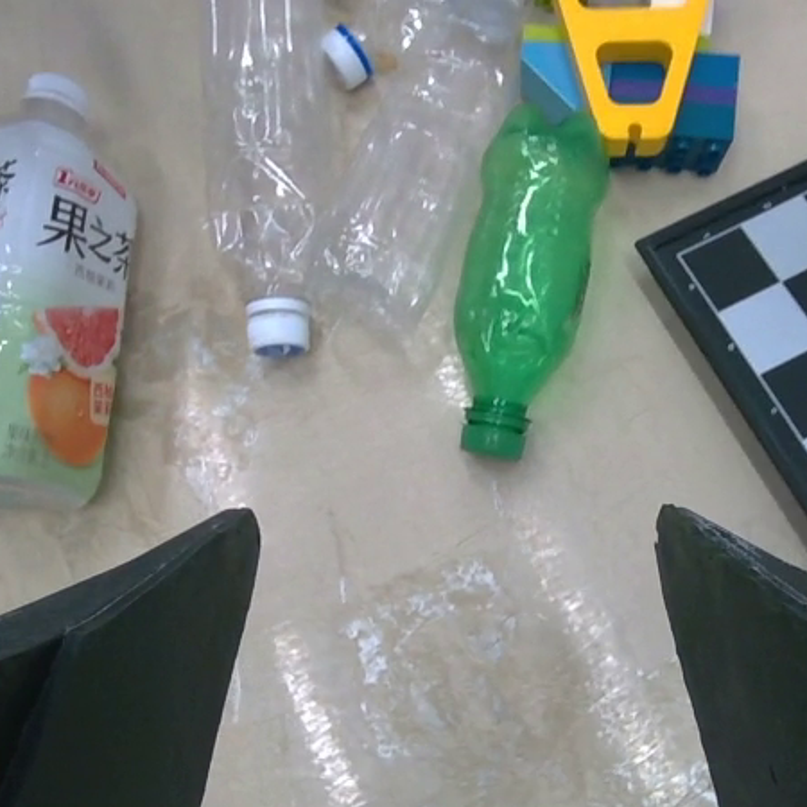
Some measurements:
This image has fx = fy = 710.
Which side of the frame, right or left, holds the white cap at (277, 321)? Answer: Left
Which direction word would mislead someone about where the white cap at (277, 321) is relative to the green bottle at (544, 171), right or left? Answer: Right
